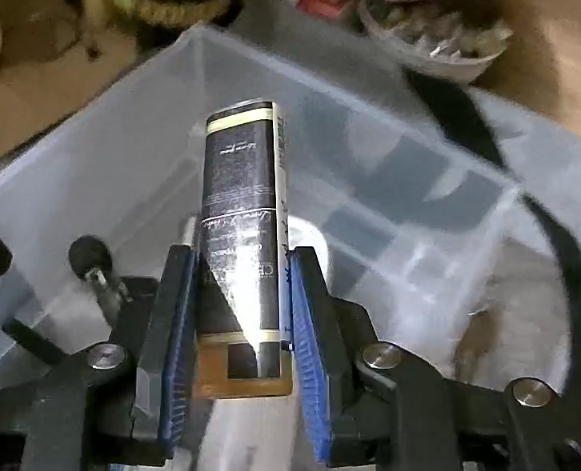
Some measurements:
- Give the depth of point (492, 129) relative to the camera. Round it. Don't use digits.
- thirty centimetres
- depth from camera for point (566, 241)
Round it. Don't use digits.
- twenty-six centimetres
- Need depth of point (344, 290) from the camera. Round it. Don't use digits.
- twenty-three centimetres
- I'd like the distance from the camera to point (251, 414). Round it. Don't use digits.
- seventeen centimetres
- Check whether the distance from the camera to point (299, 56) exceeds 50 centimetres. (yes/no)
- no
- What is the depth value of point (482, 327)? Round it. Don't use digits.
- twenty-two centimetres
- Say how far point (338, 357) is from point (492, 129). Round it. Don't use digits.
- twenty-six centimetres
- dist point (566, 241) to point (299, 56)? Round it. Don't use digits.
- twenty centimetres
